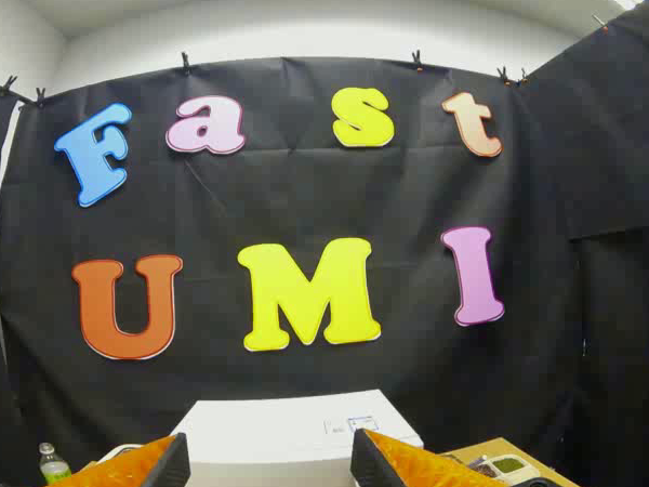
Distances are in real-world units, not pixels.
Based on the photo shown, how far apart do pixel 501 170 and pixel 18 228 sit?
1.359m

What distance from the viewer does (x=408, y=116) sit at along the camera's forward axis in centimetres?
94.3

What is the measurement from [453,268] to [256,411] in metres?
0.606

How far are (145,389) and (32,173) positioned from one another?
2.491 ft

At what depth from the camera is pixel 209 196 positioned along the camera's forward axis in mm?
806

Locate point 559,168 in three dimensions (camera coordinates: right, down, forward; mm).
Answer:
(707, -275, 836)

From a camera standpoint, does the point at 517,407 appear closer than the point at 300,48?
Yes

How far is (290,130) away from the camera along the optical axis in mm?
875

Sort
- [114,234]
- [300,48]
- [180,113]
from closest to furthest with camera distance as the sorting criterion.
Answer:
1. [114,234]
2. [180,113]
3. [300,48]

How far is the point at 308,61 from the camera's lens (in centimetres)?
93.1

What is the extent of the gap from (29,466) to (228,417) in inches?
26.72

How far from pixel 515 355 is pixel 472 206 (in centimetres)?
47.1

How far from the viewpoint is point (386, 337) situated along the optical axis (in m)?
0.794

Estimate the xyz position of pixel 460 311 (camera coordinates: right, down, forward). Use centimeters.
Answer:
(34.9, 18.3, 81.5)

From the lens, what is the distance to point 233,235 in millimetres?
797

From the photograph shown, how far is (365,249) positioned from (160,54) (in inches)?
37.49

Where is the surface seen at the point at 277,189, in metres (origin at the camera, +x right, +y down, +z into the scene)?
(-0.113, -0.151, 0.835)

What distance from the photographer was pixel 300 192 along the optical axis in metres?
0.843

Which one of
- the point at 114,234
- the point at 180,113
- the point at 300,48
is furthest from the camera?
the point at 300,48

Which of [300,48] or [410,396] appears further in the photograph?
[300,48]

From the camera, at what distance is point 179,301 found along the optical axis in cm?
73.2

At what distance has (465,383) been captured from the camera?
0.778 m
